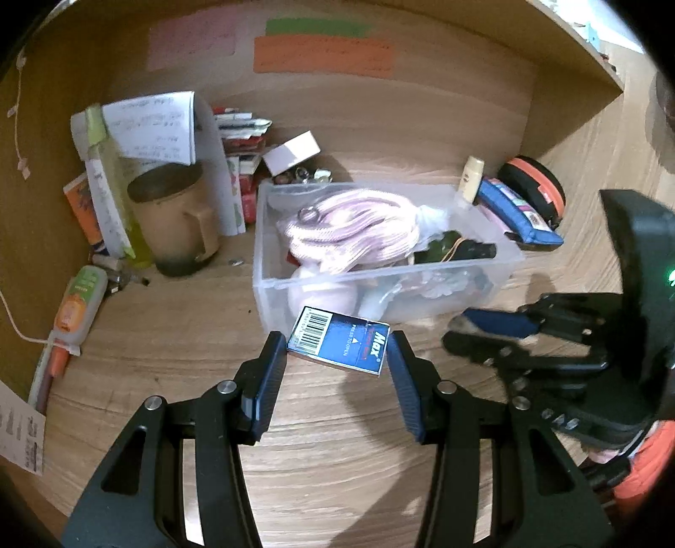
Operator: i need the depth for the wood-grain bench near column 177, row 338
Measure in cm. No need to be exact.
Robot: The depth is 21 cm.
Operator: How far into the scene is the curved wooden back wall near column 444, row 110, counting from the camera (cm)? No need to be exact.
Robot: 35 cm or so.
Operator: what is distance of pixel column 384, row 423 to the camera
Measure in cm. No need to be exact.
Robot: Depth: 17 cm.
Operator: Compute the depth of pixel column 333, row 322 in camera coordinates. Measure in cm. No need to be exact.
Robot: It's 13 cm away.
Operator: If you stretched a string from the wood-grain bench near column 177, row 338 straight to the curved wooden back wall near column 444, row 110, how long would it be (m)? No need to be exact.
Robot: Close to 0.50 m.
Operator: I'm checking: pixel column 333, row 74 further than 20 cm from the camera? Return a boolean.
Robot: true
